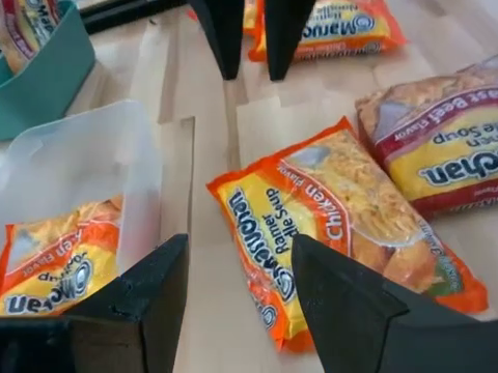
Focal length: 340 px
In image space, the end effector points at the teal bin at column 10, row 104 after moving up.
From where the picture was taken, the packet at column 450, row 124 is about 8.6 in away.
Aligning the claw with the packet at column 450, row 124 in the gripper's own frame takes 5.8 in to the right and 0.8 in up.
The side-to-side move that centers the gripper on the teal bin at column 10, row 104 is 9.1 in to the left.
